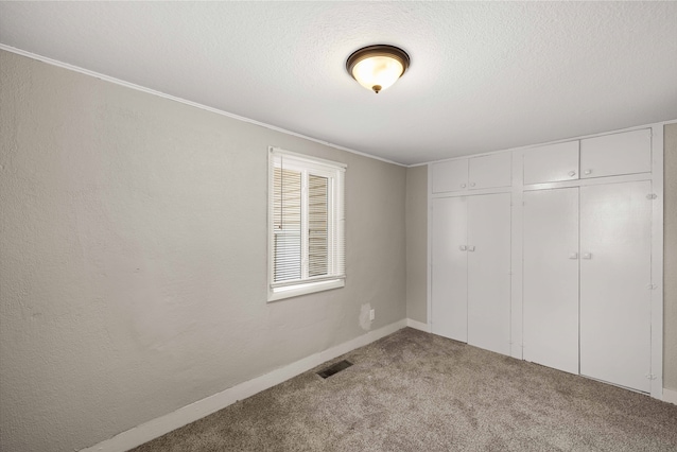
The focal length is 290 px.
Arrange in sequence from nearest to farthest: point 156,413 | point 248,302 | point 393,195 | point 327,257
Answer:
point 156,413, point 248,302, point 327,257, point 393,195

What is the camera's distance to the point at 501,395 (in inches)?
101

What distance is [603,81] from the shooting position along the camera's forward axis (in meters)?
1.84

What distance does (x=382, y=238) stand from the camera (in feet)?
12.9

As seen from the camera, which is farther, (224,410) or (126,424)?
(224,410)

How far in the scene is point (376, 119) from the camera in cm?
255

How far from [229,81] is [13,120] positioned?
1155mm

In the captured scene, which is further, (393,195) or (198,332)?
(393,195)

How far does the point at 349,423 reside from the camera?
7.20ft

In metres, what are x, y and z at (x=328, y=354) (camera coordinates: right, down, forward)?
(-0.11, 1.43, 3.22)

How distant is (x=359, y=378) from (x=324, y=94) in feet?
8.45

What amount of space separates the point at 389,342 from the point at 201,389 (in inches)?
90.2

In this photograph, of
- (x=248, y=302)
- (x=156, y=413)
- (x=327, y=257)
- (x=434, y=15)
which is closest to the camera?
(x=434, y=15)

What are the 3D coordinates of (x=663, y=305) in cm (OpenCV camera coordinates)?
(284, 69, 254)

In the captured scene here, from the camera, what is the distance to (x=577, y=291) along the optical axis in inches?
117

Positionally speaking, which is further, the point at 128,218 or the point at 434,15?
the point at 128,218

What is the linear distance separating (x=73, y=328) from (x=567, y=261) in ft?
13.8

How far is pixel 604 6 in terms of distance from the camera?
1.23 m

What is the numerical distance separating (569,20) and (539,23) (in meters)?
0.12

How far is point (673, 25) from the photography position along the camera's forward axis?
1.35 metres

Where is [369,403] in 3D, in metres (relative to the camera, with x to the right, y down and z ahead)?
(0.26, 1.50, 2.44)

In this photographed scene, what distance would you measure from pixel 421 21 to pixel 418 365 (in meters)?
3.05

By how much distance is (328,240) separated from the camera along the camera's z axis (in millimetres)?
3347
